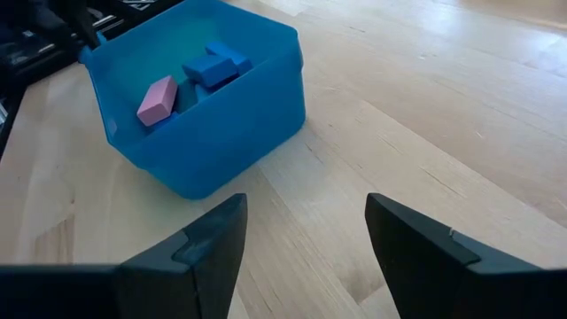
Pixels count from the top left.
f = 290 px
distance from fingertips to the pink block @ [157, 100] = 19.0 cm.
